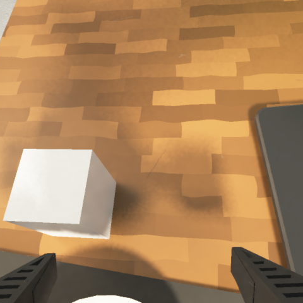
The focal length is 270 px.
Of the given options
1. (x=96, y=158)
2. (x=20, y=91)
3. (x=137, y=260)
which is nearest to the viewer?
(x=96, y=158)

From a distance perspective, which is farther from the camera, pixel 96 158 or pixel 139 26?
pixel 139 26

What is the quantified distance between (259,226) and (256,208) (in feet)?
0.04

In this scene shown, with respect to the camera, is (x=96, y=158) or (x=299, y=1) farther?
(x=299, y=1)

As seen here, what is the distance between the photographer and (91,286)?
184 millimetres

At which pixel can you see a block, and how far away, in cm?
(62,194), 15.2 cm

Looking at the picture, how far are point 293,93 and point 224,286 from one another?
0.555 feet

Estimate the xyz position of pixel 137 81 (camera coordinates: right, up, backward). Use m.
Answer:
(-0.014, 0.068, -0.259)

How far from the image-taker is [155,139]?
0.23 metres

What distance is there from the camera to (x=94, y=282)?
0.608 feet

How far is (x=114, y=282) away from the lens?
0.18 m

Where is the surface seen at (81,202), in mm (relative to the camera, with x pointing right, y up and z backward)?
(-39, -28, -148)

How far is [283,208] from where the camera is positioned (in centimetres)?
18.3

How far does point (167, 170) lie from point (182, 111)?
0.06 m

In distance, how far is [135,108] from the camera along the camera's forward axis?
9.67 inches

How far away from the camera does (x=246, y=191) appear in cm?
20.2

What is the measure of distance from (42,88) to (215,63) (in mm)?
172

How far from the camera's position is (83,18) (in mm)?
307
